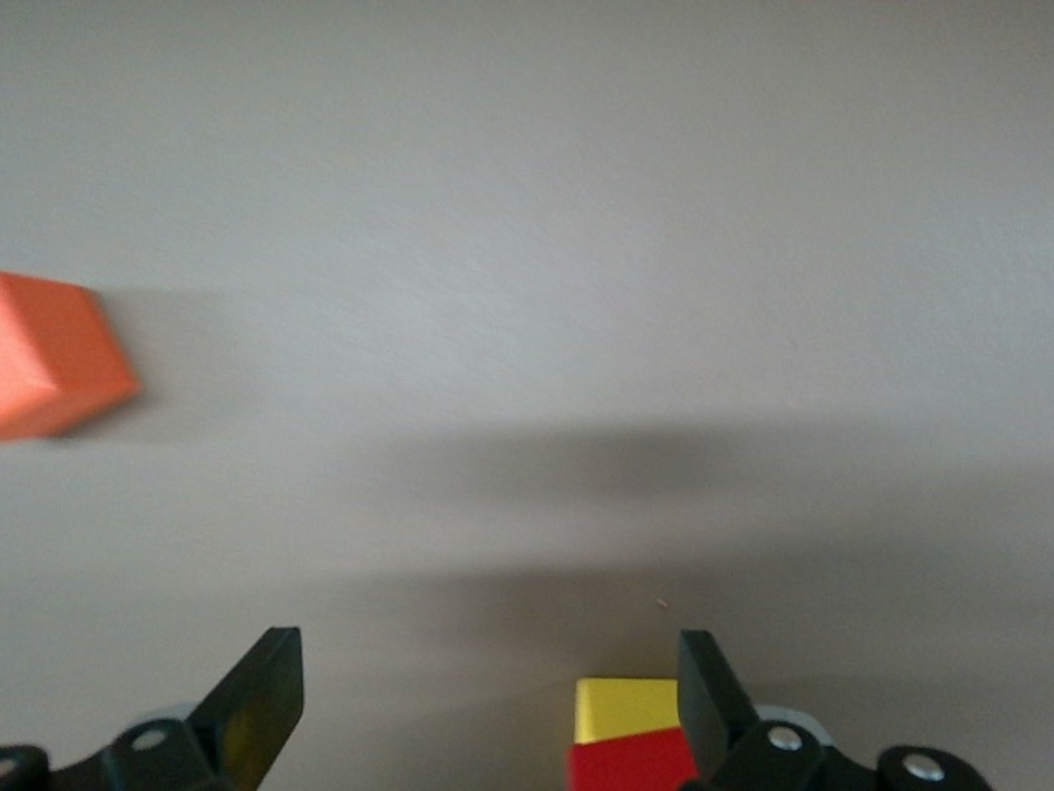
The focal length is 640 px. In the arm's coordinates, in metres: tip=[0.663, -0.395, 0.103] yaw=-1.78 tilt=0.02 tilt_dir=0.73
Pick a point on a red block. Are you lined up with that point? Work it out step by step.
Red block: pixel (634, 767)
Spot straight below the gripper: (512, 528)
Offset right in the picture ≈ 0.043 m
Offset up in the picture ≈ -0.064 m
Picture right, in the arm's axes = (cos(yaw), sin(yaw)) = (cos(-1.78), sin(-1.78)) = (-0.208, -0.978)
Picture up, in the arm's axes = (-sin(yaw), cos(yaw)) = (0.978, -0.208)
Move = offset right × picture right + offset up × picture up = 0.043 × (-0.208, -0.978) + (-0.064) × (0.978, -0.208) = (-0.072, -0.029) m
Goal = tip + move = (0.663, -0.395) + (-0.072, -0.029) = (0.591, -0.424) m
Length of the move = √((-0.072)² + (-0.029)²) = 0.078 m
Lined up (within 0.02 m)? 0.078 ≥ 0.02, so no
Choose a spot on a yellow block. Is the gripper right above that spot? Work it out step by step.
Yellow block: pixel (626, 701)
Spot straight below the gripper: (512, 528)
Offset right in the picture ≈ 0.047 m
Offset up in the picture ≈ -0.069 m
Picture right, in the arm's axes = (cos(yaw), sin(yaw)) = (cos(-1.78), sin(-1.78)) = (-0.208, -0.978)
Picture up, in the arm's axes = (-sin(yaw), cos(yaw)) = (0.978, -0.208)
Move = offset right × picture right + offset up × picture up = 0.047 × (-0.208, -0.978) + (-0.069) × (0.978, -0.208) = (-0.077, -0.032) m
Goal = tip + move = (0.663, -0.395) + (-0.077, -0.032) = (0.586, -0.427) m
Length of the move = √((-0.077)² + (-0.032)²) = 0.083 m
Lined up (within 0.02 m)? 0.083 ≥ 0.02, so no
